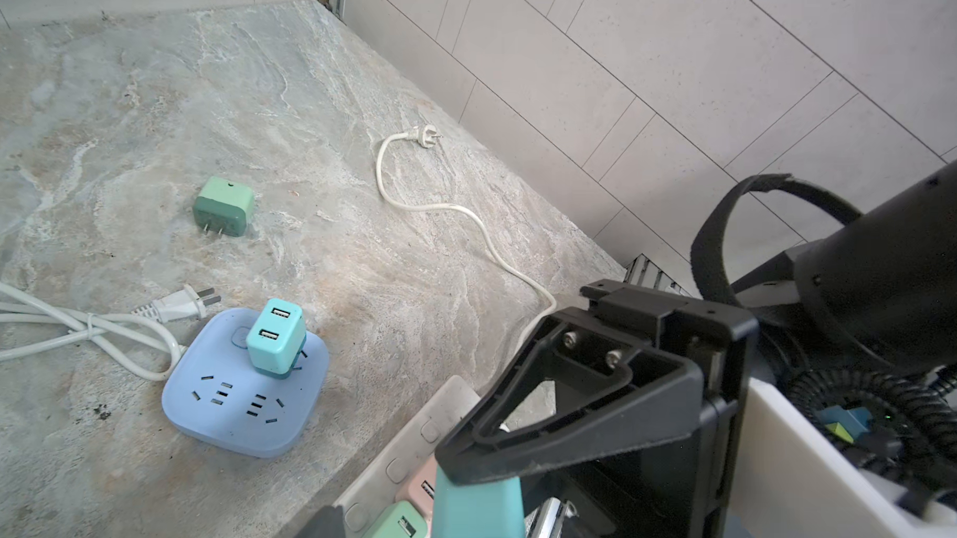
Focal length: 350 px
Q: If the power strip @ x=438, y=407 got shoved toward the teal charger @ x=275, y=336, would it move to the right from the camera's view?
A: no
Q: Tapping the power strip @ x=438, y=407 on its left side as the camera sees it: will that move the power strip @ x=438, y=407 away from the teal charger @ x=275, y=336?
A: yes
